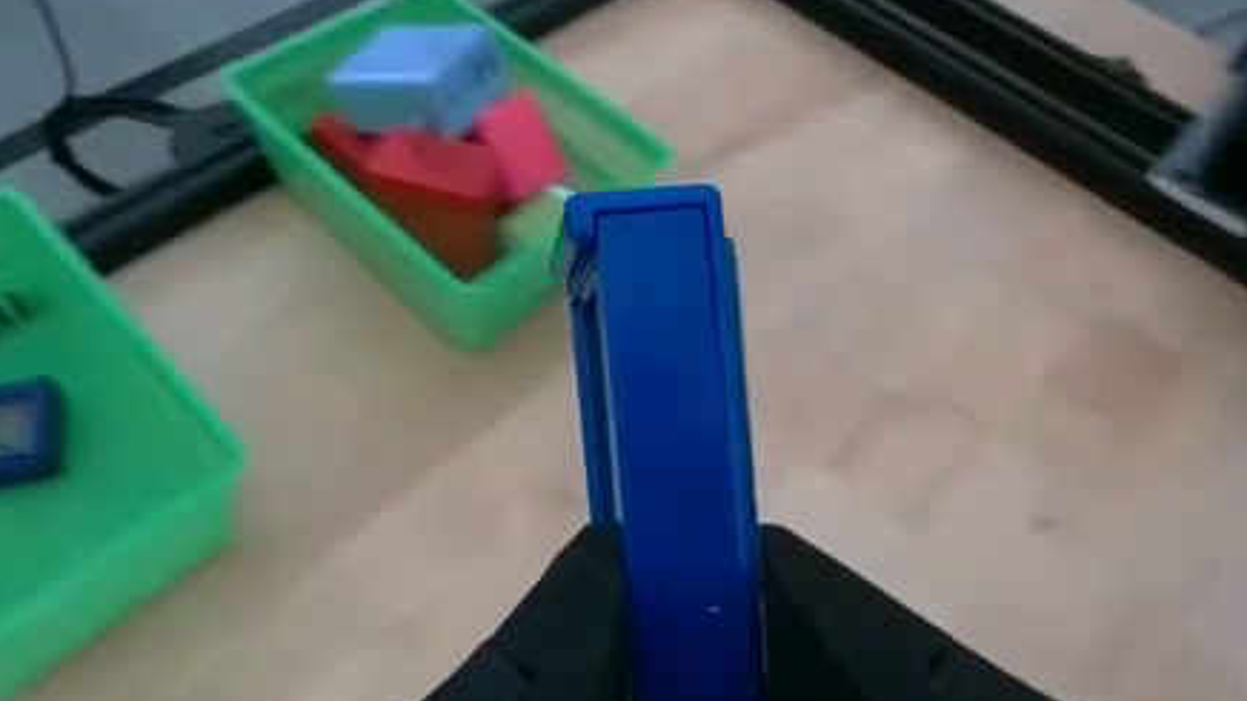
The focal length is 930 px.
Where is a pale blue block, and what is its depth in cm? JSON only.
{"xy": [424, 75], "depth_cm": 35.1}
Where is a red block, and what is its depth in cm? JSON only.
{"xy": [513, 130], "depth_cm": 37.1}
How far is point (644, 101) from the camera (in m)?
0.461
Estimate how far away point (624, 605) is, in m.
0.086
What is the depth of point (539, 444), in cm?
34.8
